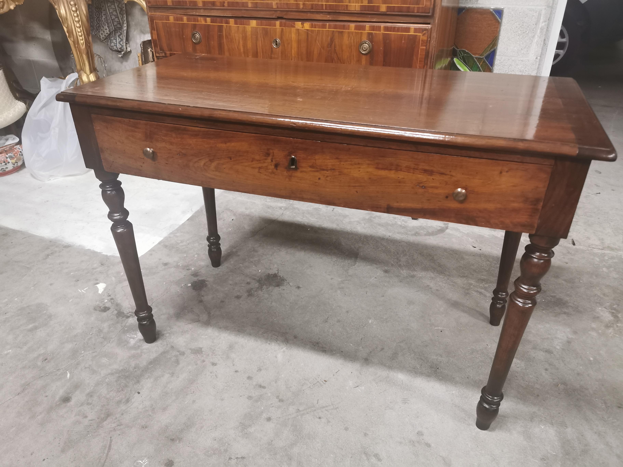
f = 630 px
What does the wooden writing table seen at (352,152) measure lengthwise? roughly 3.7 ft
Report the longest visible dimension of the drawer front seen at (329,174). roughly 3.0 ft
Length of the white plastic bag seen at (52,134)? roughly 1.5 ft
